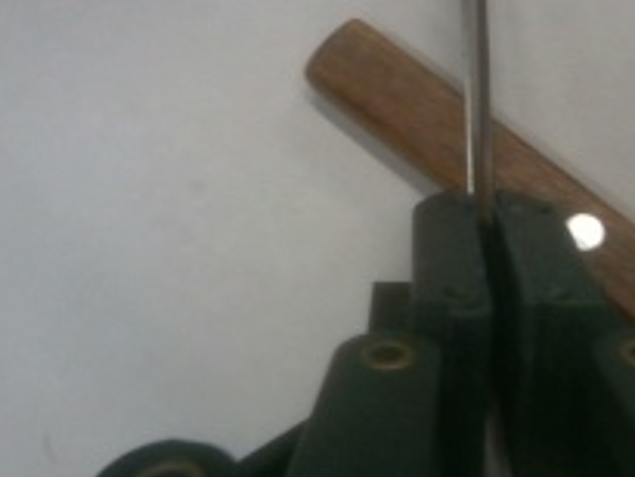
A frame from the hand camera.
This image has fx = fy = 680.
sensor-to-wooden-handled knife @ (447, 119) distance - 0.115 meters
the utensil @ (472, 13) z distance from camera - 0.128 meters
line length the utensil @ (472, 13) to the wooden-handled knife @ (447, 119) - 0.029 meters
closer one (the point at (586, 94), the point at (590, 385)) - The point at (590, 385)
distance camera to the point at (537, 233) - 0.081 meters
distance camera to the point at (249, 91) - 0.141 meters
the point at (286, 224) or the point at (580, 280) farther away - The point at (286, 224)
